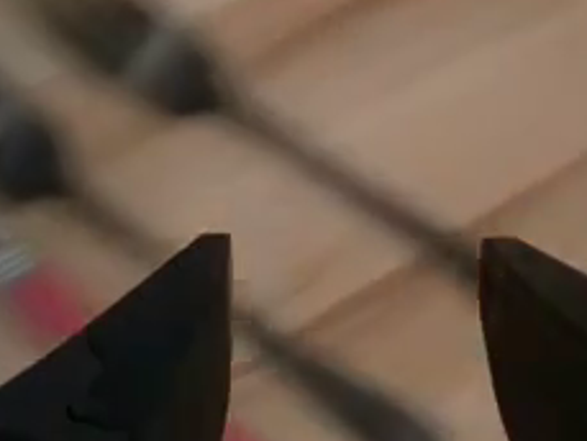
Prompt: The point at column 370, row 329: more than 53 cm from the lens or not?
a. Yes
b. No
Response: b.

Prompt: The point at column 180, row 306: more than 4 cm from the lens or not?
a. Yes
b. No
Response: a.

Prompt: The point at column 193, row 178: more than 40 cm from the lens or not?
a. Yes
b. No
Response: b.

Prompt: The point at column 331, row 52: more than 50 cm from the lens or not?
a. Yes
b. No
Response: b.

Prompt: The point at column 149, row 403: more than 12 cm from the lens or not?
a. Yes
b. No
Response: b.

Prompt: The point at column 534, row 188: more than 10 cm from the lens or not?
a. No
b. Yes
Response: b.

